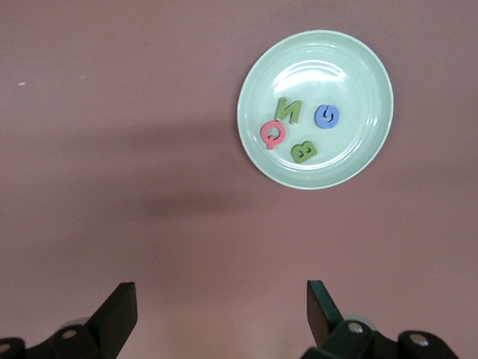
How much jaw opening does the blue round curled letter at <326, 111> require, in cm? approx. 3.2 cm
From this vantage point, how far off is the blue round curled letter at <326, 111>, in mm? approx. 377 mm
